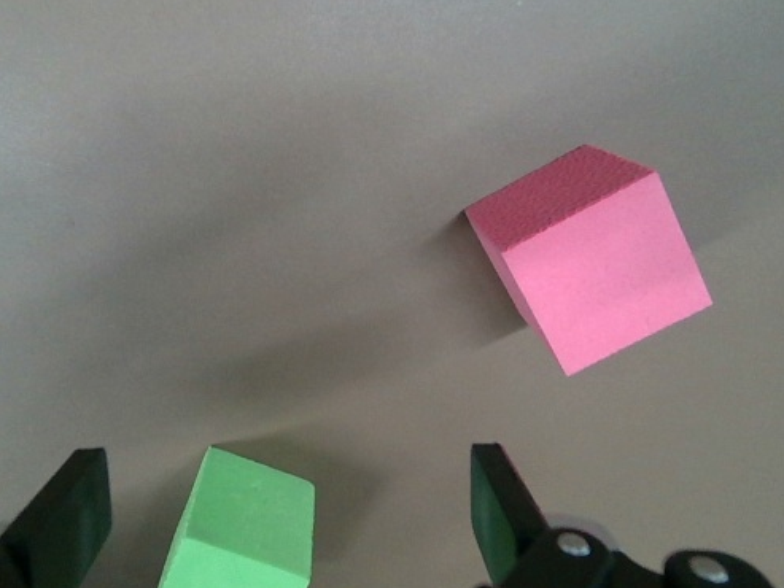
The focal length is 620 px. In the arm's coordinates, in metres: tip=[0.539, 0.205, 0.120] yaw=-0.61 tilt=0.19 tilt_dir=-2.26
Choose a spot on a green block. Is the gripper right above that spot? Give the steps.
Green block: at (244, 541)
Where the gripper would land: (310, 278)
Gap right in the image ≈ -0.029 m
Gap up in the image ≈ -0.102 m
Image right, in the arm's axes = (cos(yaw), sin(yaw)) = (cos(-0.61), sin(-0.61)) = (0.820, -0.573)
Image up, in the arm's axes = (-sin(yaw), cos(yaw)) = (0.573, 0.820)
Move = gap right * image right + gap up * image up = -0.029 * (0.820, -0.573) + (-0.102) * (0.573, 0.820) = (-0.082, -0.067) m
New position = tip + move = (0.539, 0.205) + (-0.082, -0.067) = (0.457, 0.138) m
Length of the move = sqrt((-0.082)^2 + (-0.067)^2) = 0.106 m
Lined up (within 0.02 m)? 0.106 >= 0.02, so no
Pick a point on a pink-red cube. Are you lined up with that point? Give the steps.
Pink-red cube: at (595, 264)
Where the gripper would land: (310, 278)
Gap right in the image ≈ 0.105 m
Gap up in the image ≈ 0.028 m
Image right, in the arm's axes = (cos(yaw), sin(yaw)) = (cos(-0.61), sin(-0.61)) = (0.820, -0.573)
Image up, in the arm's axes = (-sin(yaw), cos(yaw)) = (0.573, 0.820)
Move = gap right * image right + gap up * image up = 0.105 * (0.820, -0.573) + 0.028 * (0.573, 0.820) = (0.102, -0.037) m
New position = tip + move = (0.539, 0.205) + (0.102, -0.037) = (0.641, 0.168) m
Length of the move = sqrt(0.102^2 + (-0.037)^2) = 0.109 m
Lined up (within 0.02 m)? 0.109 >= 0.02, so no
